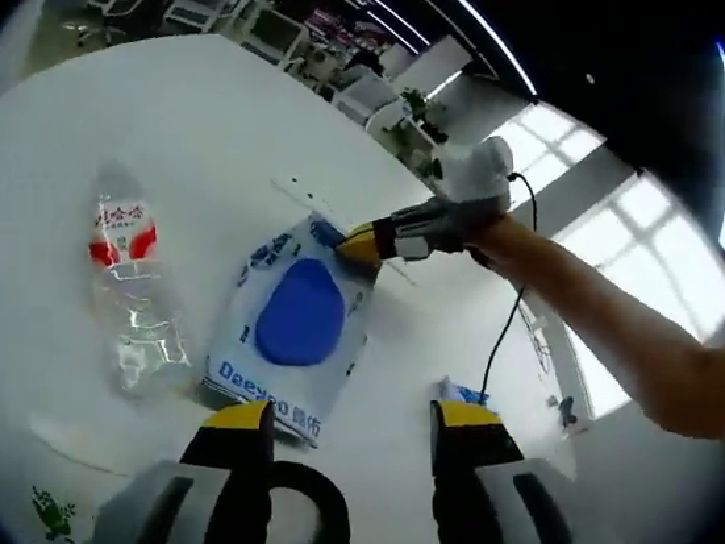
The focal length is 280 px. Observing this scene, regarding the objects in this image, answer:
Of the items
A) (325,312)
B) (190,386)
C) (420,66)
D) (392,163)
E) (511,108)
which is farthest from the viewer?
(420,66)

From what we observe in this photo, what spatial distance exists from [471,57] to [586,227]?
4380mm

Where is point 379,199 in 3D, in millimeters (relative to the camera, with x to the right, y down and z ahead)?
(36, -150, 560)

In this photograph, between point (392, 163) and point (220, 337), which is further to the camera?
point (392, 163)

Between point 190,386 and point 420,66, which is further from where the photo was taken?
point 420,66

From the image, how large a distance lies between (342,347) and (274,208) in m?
0.18

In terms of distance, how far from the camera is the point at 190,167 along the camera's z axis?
242mm

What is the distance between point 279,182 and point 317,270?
15.0 centimetres

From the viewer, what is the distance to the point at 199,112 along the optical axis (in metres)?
0.30

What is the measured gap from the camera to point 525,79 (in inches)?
113.78

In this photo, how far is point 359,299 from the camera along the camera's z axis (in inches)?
11.78

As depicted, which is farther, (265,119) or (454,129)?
(454,129)

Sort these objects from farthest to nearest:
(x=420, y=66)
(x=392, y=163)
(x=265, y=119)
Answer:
(x=420, y=66), (x=392, y=163), (x=265, y=119)

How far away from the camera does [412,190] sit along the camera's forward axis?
806 millimetres

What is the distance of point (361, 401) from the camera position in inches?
9.68

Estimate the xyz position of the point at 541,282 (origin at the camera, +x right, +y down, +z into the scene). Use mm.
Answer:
(178, 9, 234)

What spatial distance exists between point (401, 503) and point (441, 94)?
653.3cm

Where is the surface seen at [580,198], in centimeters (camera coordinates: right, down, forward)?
(227.8, -78.5, 214.6)

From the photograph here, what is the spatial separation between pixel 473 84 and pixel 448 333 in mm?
6557

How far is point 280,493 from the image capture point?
14.3cm

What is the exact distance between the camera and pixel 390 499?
19.7 centimetres

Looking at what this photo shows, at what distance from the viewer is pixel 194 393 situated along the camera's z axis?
146 millimetres

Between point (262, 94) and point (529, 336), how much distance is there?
134.3 cm
